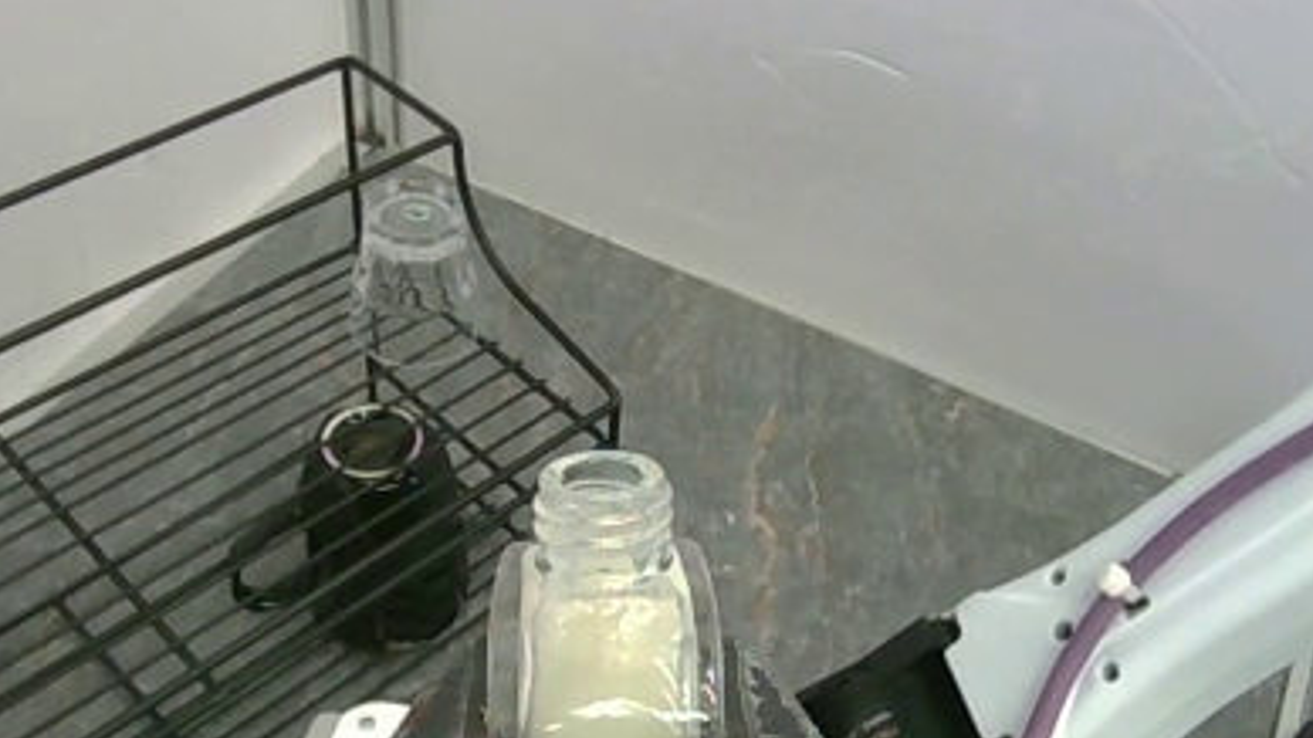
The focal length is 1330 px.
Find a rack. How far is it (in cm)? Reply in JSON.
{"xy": [79, 726], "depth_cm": 65.0}
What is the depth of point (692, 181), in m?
0.935
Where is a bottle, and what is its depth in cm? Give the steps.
Pixel: (604, 638)
Edges: (492, 717), (719, 717)
Span in pixels = 719 - 492 = 227 px
Actual span ≈ 2.0 cm
Distance from the camera = focal length * actual span / span in pixels = 1330 * 2.0 / 227 = 11.7 cm
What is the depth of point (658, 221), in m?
0.955
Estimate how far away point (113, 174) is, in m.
0.804
